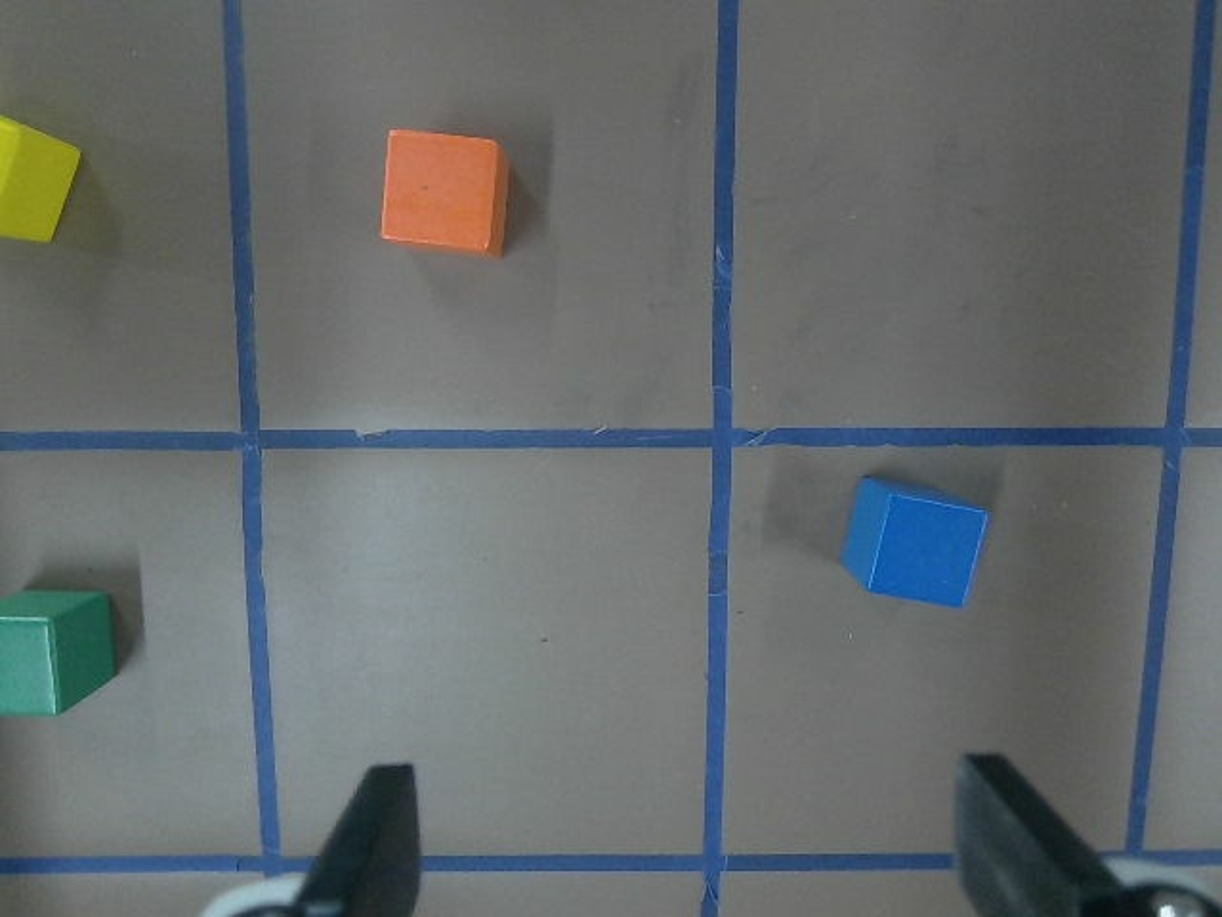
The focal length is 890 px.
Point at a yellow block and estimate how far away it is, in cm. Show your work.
Pixel: (35, 161)
Endpoints: (40, 132), (40, 241)
Size in pixels = 241 − 132 = 109 px
Physical size ≈ 5.4 cm
Depth = focal length × physical size ÷ size in pixels = 890 × 5.4 ÷ 109 = 44.1 cm
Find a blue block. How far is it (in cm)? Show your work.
Pixel: (913, 543)
Endpoints: (851, 530), (978, 556)
Size in pixels = √((978 − 851)² + (556 − 530)²) = 130 px
Physical size ≈ 6.1 cm
Depth = focal length × physical size ÷ size in pixels = 890 × 6.1 ÷ 130 = 41.8 cm
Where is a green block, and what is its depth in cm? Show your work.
Pixel: (58, 640)
Endpoints: (57, 593), (57, 713)
Size in pixels = 713 − 593 = 120 px
Physical size ≈ 6.2 cm
Depth = focal length × physical size ÷ size in pixels = 890 × 6.2 ÷ 120 = 46.0 cm
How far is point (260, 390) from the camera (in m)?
0.46
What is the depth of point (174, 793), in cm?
48.8
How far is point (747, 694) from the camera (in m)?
0.48
